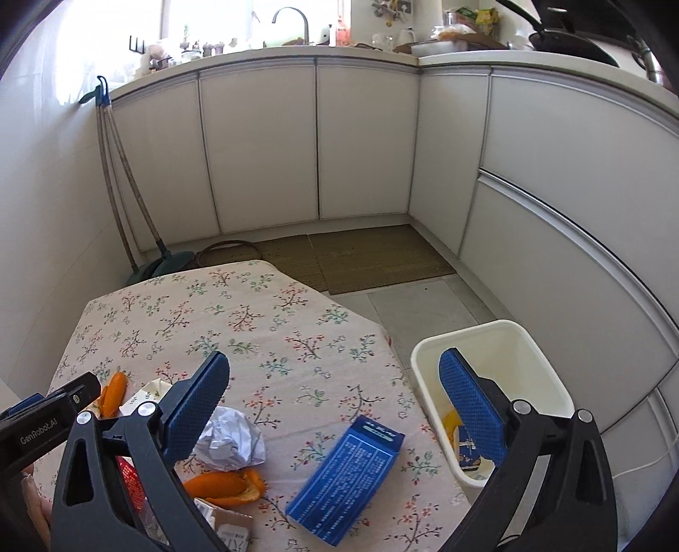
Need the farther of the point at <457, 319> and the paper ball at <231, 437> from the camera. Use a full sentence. Comparing the paper ball at <231, 437> and the point at <457, 319>, the more distant object is the point at <457, 319>.
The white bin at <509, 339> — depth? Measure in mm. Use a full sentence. The z-distance from the camera to the white bin at <509, 339> is 375 millimeters.
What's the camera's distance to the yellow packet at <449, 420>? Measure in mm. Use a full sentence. The yellow packet at <449, 420> is at a depth of 476 millimeters.
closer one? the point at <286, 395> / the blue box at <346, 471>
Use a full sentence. In this photo, of the point at <286, 395> and the blue box at <346, 471>, the one closer to the camera is the blue box at <346, 471>.
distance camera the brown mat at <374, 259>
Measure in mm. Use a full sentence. Seen from the camera, the brown mat at <374, 259> lies at a depth of 994 millimeters.
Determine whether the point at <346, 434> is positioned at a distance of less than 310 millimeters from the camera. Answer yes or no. yes
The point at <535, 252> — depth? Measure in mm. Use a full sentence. Relative to the camera, the point at <535, 252> sits at a depth of 508 millimeters.
